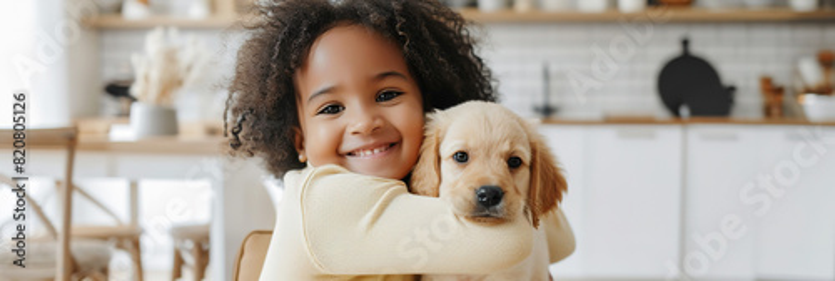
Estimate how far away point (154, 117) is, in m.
2.65
